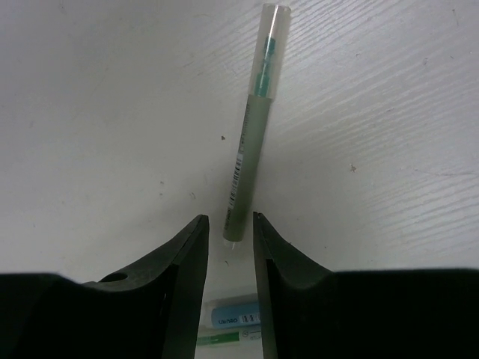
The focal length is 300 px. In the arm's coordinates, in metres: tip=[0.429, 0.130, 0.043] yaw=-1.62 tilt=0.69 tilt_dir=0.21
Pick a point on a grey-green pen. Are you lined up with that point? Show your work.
Grey-green pen: at (251, 142)
Spot straight below the gripper: (234, 213)
Gap right in the image ≈ 0.010 m
Gap up in the image ≈ 0.039 m
Image right, in the arm's axes = (cos(yaw), sin(yaw)) = (cos(-1.62), sin(-1.62)) = (-0.049, -0.999)
Image up, in the arm's axes = (-sin(yaw), cos(yaw)) = (0.999, -0.049)
Move = gap right × image right + gap up × image up = 0.010 × (-0.049, -0.999) + 0.039 × (0.999, -0.049) = (0.038, -0.012) m
Target = tip + move = (0.429, 0.130) + (0.038, -0.012) = (0.467, 0.118) m
Distance to move = √(0.038² + (-0.012)²) = 0.040 m
Lined up (within 0.02 m)? 0.040 ≥ 0.02, so no
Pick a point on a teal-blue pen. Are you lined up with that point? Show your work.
Teal-blue pen: at (233, 313)
Spot straight below the gripper: (234, 213)
Gap right in the image ≈ -0.002 m
Gap up in the image ≈ -0.061 m
Image right, in the arm's axes = (cos(yaw), sin(yaw)) = (cos(-1.62), sin(-1.62)) = (-0.049, -0.999)
Image up, in the arm's axes = (-sin(yaw), cos(yaw)) = (0.999, -0.049)
Move = gap right × image right + gap up × image up = -0.002 × (-0.049, -0.999) + (-0.061) × (0.999, -0.049) = (-0.061, 0.005) m
Target = tip + move = (0.429, 0.130) + (-0.061, 0.005) = (0.368, 0.135) m
Distance to move = √((-0.061)² + 0.005²) = 0.061 m
Lined up (within 0.02 m)? 0.061 ≥ 0.02, so no
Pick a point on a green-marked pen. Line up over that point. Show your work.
Green-marked pen: at (224, 339)
Spot straight below the gripper: (234, 213)
Gap right in the image ≈ -0.009 m
Gap up in the image ≈ -0.083 m
Image right, in the arm's axes = (cos(yaw), sin(yaw)) = (cos(-1.62), sin(-1.62)) = (-0.049, -0.999)
Image up, in the arm's axes = (-sin(yaw), cos(yaw)) = (0.999, -0.049)
Move = gap right × image right + gap up × image up = -0.009 × (-0.049, -0.999) + (-0.083) × (0.999, -0.049) = (-0.082, 0.013) m
Target = tip + move = (0.429, 0.130) + (-0.082, 0.013) = (0.347, 0.143) m
Distance to move = √((-0.082)² + 0.013²) = 0.083 m
Lined up already (within 0.02 m)? 0.083 ≥ 0.02, so no
